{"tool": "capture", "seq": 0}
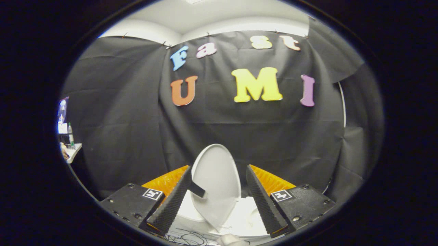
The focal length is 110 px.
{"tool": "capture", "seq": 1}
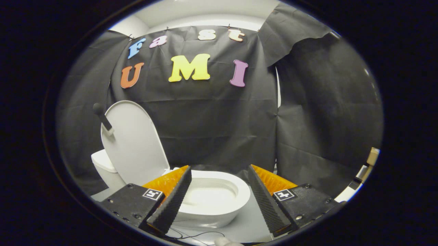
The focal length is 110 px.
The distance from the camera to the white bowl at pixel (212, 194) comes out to 48 cm.
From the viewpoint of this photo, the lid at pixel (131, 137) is 35 cm away.
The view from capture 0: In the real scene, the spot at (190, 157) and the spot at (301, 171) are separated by 122 cm, point to point.
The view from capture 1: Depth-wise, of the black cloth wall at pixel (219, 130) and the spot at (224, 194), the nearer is the spot at (224, 194).
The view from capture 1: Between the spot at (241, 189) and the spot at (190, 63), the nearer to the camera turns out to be the spot at (241, 189).
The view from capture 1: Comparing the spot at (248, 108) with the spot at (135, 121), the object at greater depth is the spot at (248, 108).
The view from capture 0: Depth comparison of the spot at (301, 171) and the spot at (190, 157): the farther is the spot at (190, 157).
